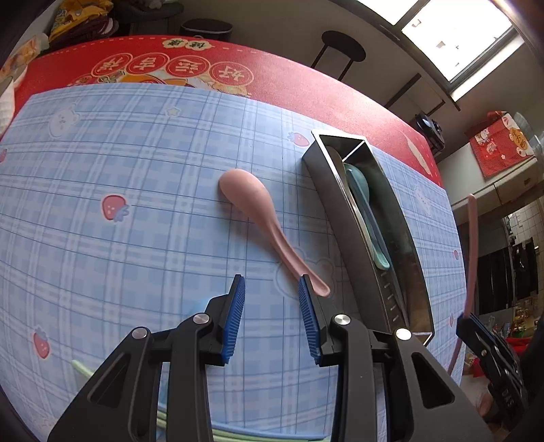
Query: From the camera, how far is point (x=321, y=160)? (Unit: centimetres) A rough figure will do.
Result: 21 cm.
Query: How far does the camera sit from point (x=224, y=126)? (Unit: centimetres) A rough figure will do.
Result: 21 cm.
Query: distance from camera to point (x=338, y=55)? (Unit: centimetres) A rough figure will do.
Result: 78 cm.
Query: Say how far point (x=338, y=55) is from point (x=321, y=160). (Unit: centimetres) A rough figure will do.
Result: 104 cm.
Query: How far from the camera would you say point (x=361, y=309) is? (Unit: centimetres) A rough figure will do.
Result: 19 cm.
